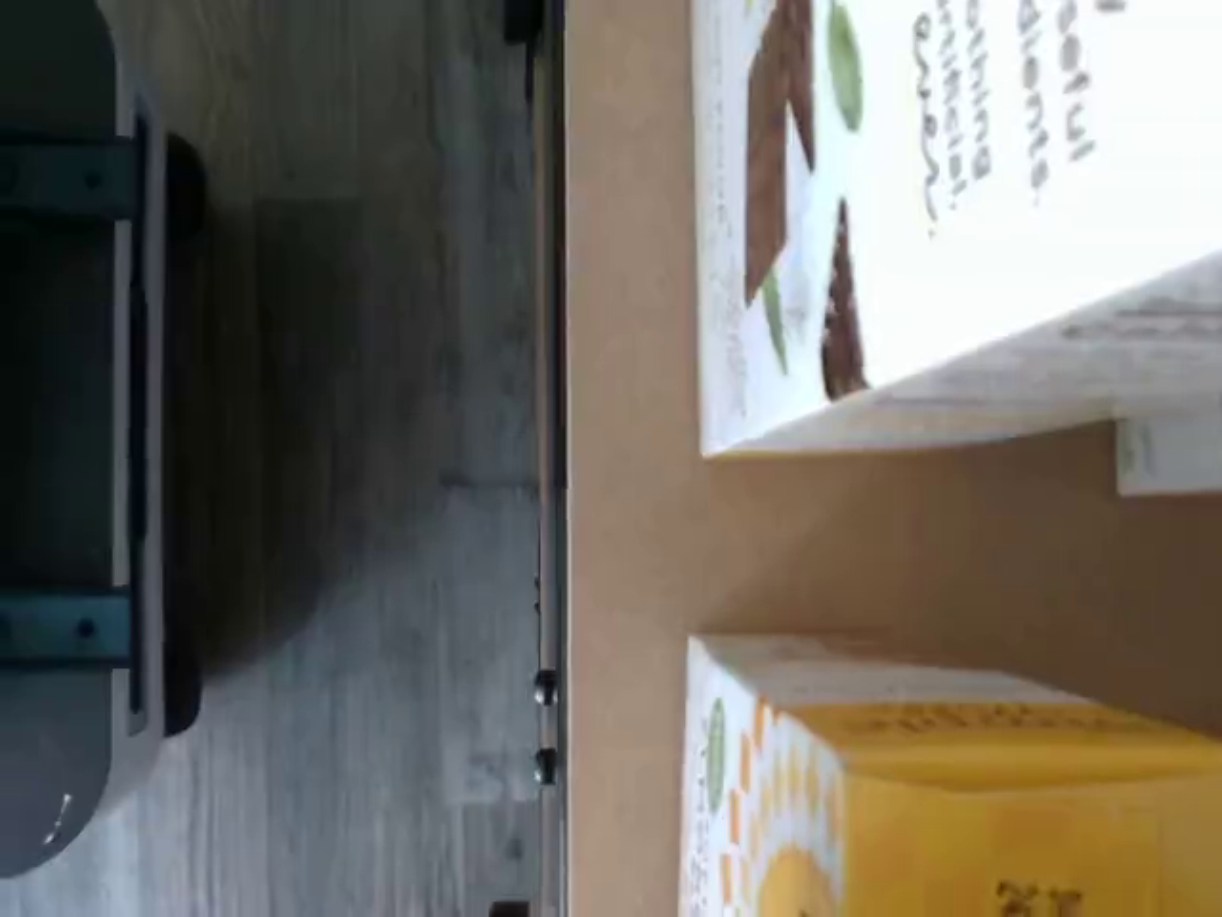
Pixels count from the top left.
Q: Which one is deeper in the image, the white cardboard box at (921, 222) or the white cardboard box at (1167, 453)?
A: the white cardboard box at (1167, 453)
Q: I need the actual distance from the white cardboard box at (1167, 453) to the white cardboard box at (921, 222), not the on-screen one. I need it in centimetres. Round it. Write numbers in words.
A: sixteen centimetres
